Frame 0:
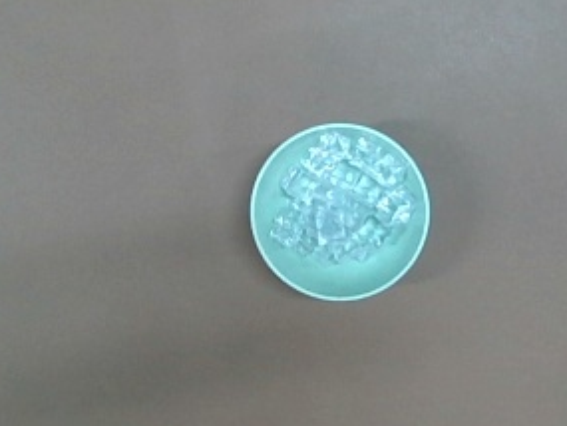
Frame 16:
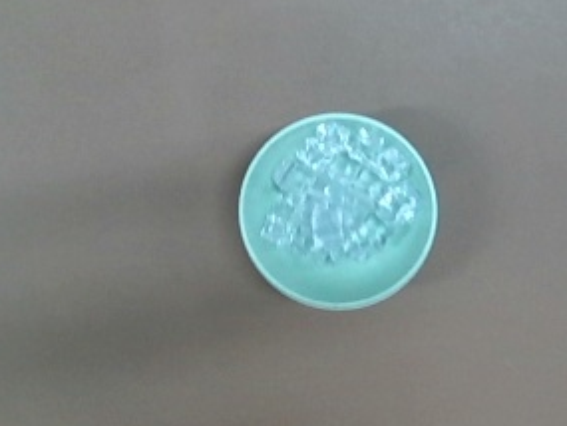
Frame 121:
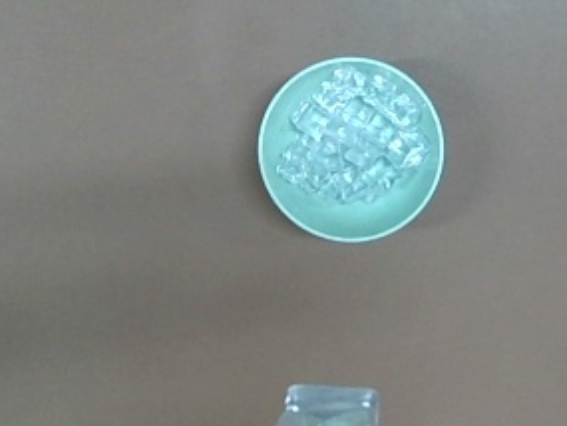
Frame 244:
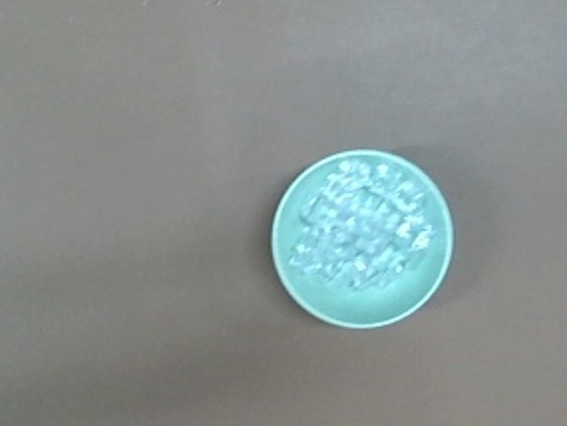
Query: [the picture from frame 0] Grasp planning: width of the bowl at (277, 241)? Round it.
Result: Approx. 14 cm
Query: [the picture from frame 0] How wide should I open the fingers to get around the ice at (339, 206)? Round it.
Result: Approx. 10 cm
